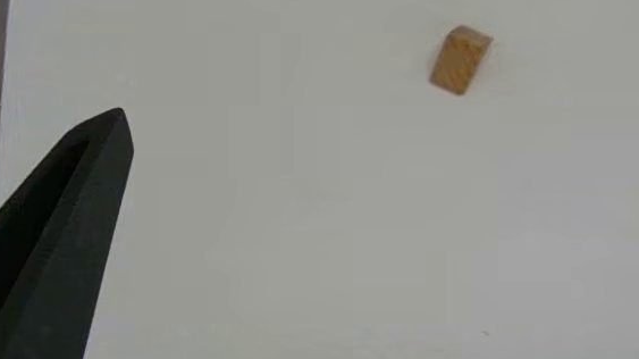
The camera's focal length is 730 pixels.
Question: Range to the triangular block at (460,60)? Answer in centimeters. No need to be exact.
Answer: 47

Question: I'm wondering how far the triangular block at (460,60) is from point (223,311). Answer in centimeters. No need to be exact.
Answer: 22

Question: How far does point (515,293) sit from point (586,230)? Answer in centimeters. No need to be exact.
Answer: 6

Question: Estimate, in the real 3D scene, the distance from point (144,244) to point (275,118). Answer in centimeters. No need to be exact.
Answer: 11

